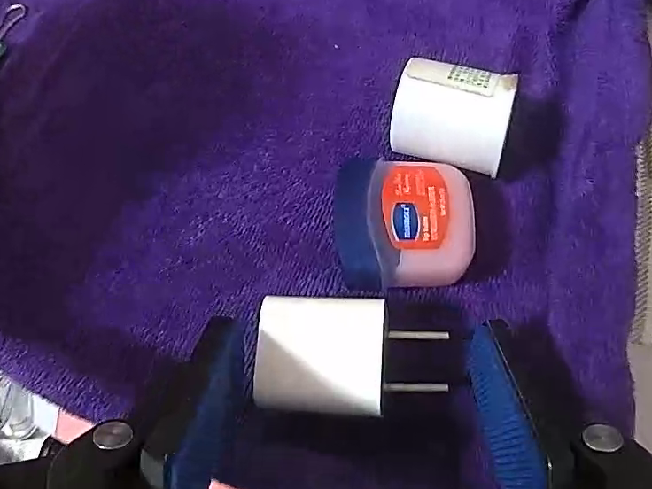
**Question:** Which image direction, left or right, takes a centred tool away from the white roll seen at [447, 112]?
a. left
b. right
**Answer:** a

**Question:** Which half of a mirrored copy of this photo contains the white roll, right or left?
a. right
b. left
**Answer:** b

